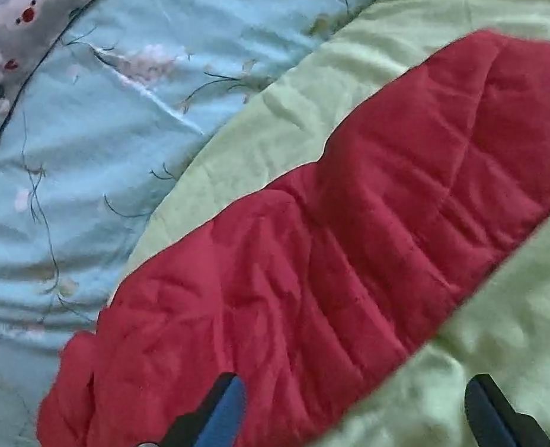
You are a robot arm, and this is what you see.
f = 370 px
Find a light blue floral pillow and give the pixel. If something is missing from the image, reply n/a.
[121, 112]
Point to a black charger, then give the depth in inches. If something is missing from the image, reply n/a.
n/a
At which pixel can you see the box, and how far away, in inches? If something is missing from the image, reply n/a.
n/a
